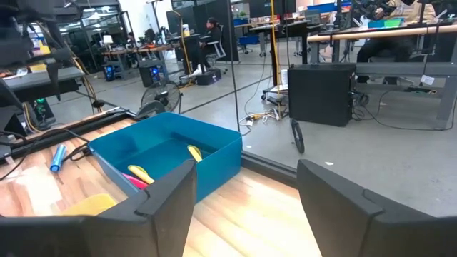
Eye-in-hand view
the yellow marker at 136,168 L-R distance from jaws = left: 7.0 inches
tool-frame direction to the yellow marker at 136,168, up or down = down
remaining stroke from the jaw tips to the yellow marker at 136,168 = 11.1 inches
